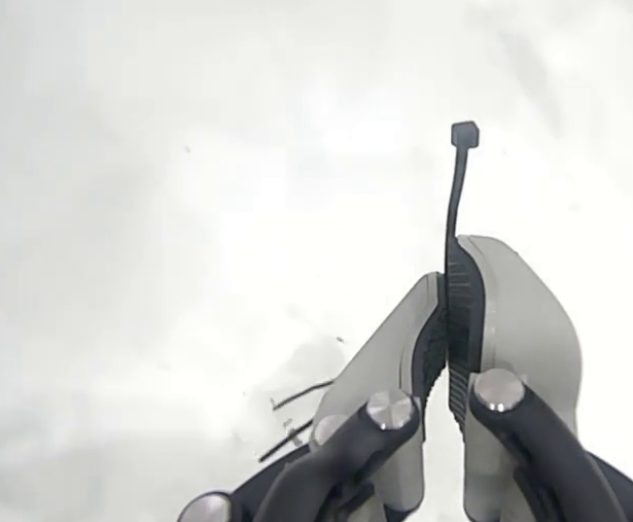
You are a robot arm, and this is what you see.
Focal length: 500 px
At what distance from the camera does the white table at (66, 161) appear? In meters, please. 0.213 m
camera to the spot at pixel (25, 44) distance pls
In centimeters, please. 21.5 cm
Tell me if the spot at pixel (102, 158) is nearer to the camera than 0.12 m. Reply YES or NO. NO
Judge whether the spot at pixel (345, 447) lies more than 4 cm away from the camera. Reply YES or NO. YES
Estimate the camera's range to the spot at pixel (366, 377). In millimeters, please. 87 mm
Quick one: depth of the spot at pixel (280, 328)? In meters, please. 0.218 m
